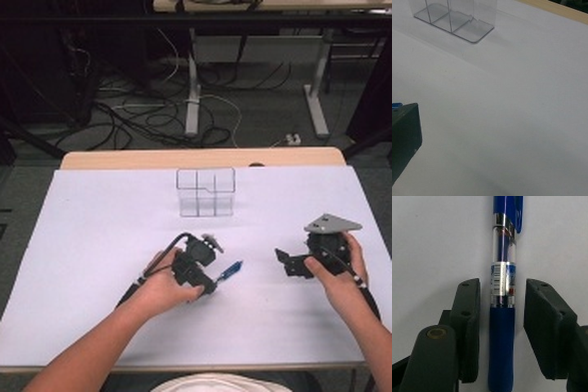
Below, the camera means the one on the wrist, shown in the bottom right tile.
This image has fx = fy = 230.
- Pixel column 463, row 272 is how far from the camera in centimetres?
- Pixel column 463, row 272 sits about 11.4 centimetres away.
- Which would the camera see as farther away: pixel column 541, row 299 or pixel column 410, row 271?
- Pixel column 410, row 271 is further away.
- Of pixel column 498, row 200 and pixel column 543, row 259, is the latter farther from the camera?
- yes
